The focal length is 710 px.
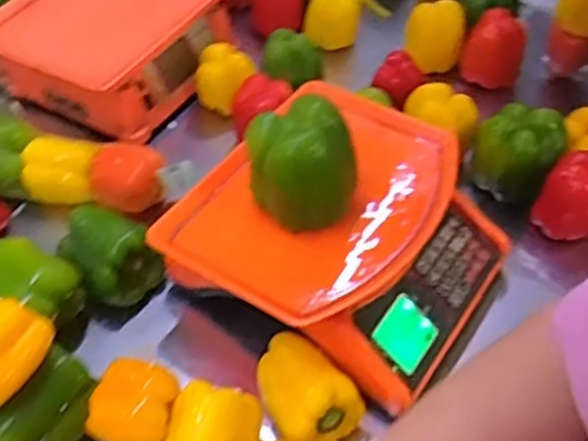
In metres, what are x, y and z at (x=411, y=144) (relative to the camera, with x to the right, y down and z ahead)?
(0.128, -0.083, 0.770)

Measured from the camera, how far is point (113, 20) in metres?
0.968

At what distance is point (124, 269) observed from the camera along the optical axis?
73.7 centimetres

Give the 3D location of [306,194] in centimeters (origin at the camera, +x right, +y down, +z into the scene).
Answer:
(1.1, -2.4, 64.2)

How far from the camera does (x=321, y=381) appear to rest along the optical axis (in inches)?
24.93

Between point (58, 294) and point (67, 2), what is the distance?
1.530 ft

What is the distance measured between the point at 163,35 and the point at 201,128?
0.448ft

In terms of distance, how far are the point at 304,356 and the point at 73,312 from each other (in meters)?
0.260

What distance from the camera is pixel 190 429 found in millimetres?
579

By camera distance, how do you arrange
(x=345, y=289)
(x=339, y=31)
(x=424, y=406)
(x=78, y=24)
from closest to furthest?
(x=424, y=406), (x=345, y=289), (x=78, y=24), (x=339, y=31)

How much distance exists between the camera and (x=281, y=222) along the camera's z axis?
0.685 meters

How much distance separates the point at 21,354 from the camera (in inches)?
23.18

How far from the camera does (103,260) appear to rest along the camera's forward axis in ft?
2.379

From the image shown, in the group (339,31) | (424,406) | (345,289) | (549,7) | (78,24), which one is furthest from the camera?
(549,7)

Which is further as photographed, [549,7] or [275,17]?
[549,7]

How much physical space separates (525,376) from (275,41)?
64.3 cm

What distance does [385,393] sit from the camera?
0.649 metres

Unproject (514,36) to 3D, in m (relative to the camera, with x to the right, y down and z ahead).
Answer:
(0.302, -0.253, 0.969)

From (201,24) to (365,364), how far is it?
1.905ft

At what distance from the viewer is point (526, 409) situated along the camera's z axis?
1.312ft

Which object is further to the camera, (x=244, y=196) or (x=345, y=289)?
(x=244, y=196)

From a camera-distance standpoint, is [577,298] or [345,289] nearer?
[577,298]

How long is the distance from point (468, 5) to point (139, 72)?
483 millimetres
